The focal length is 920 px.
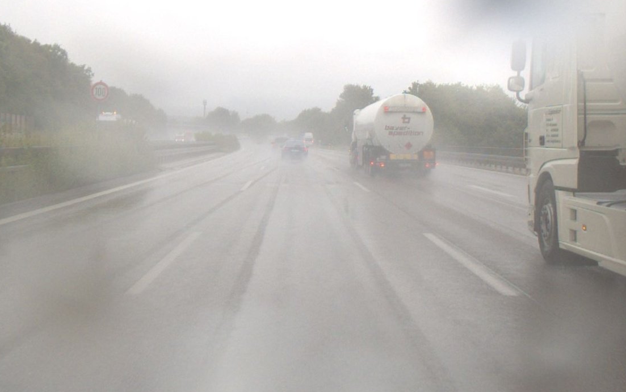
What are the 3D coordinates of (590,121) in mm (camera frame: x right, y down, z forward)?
(3052, -783, 10022)

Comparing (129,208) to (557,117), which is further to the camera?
(129,208)

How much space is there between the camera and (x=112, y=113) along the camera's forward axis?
117 feet

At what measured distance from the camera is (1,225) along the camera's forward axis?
53.0ft

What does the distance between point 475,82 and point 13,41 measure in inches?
701

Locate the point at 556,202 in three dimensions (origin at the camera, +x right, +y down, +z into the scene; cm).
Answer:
(304, 8, 1144)

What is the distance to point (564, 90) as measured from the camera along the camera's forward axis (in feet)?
35.9

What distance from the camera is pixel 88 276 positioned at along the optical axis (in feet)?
117

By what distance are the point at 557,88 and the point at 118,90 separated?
26585 mm

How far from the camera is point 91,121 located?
35.6 meters

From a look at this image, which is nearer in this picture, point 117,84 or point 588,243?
point 588,243

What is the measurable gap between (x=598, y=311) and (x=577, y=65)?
344 cm

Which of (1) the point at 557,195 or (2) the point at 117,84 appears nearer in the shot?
(1) the point at 557,195

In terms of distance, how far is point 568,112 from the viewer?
10.8 m

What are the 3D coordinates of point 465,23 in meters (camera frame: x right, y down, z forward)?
(2.50, -2.70, 14.86)

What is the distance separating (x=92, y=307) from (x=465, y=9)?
24.6 metres

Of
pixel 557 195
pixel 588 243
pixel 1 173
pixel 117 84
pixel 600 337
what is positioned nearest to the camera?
pixel 600 337

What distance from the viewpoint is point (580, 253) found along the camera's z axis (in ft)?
34.1

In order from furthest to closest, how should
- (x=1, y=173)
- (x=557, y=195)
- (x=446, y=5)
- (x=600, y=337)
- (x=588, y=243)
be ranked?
1. (x=1, y=173)
2. (x=446, y=5)
3. (x=557, y=195)
4. (x=588, y=243)
5. (x=600, y=337)

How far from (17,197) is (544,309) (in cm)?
1500

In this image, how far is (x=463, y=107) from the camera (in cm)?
3558

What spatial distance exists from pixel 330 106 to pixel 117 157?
8534 millimetres

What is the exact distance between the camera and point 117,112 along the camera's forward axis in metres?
35.8
